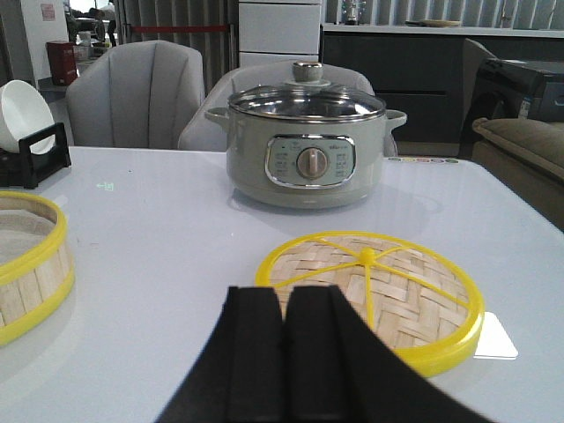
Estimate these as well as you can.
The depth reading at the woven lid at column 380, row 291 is 39.4 centimeters.
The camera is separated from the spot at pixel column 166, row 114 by 145.4 centimeters.
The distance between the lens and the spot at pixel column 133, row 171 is 77.0 centimeters.
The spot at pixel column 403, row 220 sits 61.6 centimeters from the camera.
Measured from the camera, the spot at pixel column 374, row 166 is 62.5 centimeters away.
